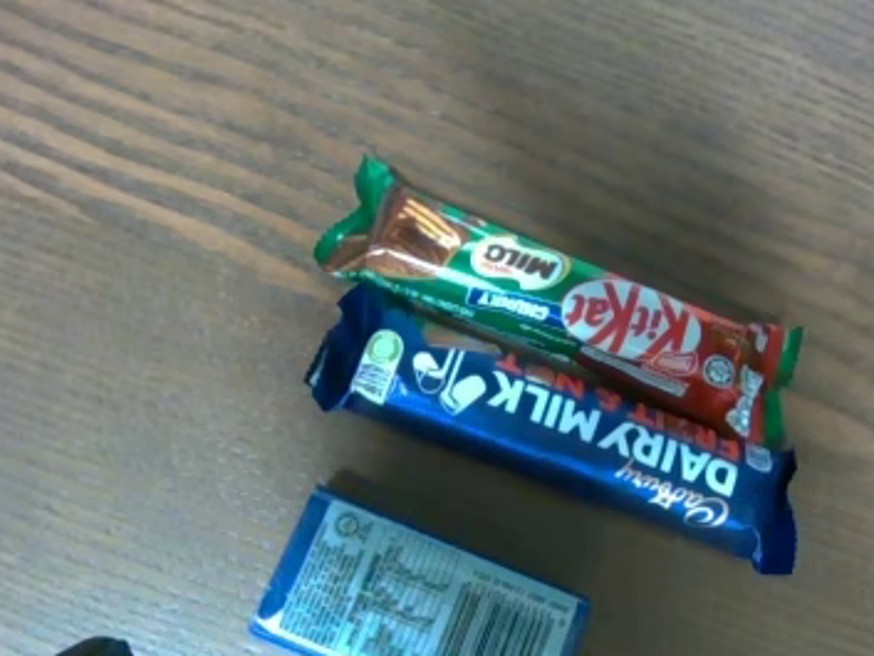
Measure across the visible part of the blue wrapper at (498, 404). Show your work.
Physical size ≈ 13.8 cm
Edges: (326, 340), (792, 515)
Size in the image = sqrt((792 - 326)^2 + (515 - 340)^2) = 498 px
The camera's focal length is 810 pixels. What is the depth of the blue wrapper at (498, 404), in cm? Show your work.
Depth = focal length * physical size / size in the image = 810 * 13.8 / 498 = 22.4 cm
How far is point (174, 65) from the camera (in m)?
0.243
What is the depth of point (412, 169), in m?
0.248
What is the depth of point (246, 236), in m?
0.235
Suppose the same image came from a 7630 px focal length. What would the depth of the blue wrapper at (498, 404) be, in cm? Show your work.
Depth = focal length * physical size / size in the image = 7630 * 13.8 / 498 = 211.4 cm
